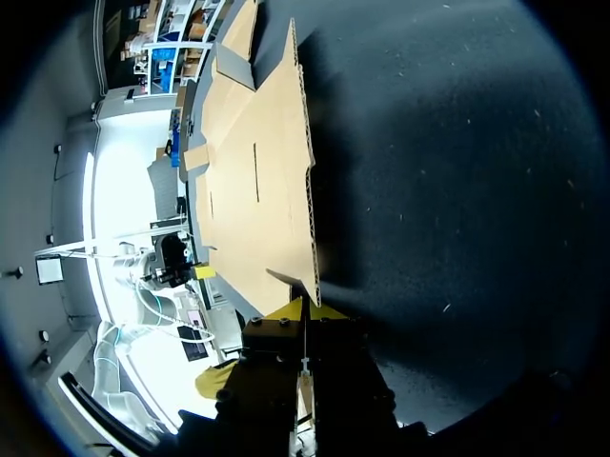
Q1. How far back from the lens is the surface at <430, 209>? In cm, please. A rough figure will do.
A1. Approx. 5 centimetres

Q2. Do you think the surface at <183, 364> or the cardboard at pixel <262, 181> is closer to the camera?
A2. The cardboard at pixel <262, 181>

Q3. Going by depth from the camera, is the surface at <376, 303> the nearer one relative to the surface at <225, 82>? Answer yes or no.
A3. Yes

